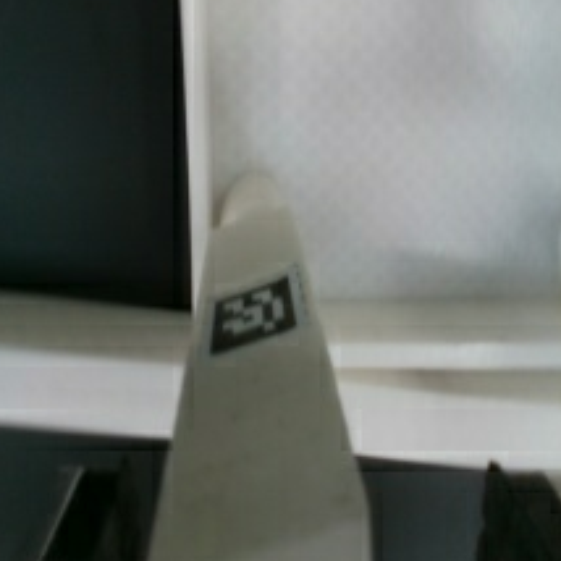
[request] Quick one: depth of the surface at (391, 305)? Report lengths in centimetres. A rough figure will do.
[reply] The camera is 20 centimetres from the surface at (391, 305).
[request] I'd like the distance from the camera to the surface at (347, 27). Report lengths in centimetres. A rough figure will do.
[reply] I'd say 17 centimetres.
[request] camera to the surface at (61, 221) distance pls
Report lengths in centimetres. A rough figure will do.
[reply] About 18 centimetres from the camera.
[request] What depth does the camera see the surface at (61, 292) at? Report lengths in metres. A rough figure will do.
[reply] That's 0.19 metres.
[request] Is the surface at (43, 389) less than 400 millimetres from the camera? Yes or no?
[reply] yes
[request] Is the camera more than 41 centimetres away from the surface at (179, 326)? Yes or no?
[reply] no
